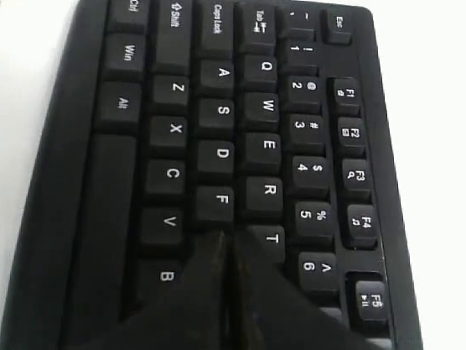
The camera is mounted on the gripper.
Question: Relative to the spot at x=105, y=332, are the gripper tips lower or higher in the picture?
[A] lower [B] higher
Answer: B

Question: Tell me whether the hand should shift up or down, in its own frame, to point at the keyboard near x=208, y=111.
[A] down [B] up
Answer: B

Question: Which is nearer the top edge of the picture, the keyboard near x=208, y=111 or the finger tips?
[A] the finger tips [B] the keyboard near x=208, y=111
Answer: B

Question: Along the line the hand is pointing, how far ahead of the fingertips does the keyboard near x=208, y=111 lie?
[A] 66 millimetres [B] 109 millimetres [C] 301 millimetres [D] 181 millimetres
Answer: A

